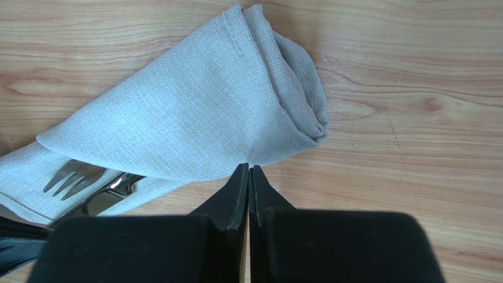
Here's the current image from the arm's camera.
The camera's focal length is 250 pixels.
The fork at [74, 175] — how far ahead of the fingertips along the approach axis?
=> 2.1 centimetres.
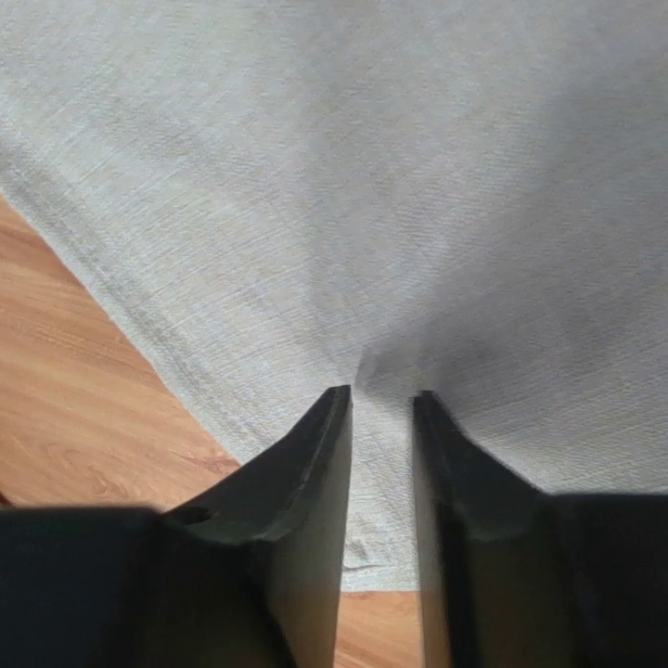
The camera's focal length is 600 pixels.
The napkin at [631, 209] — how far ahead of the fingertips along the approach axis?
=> 0.9 centimetres.
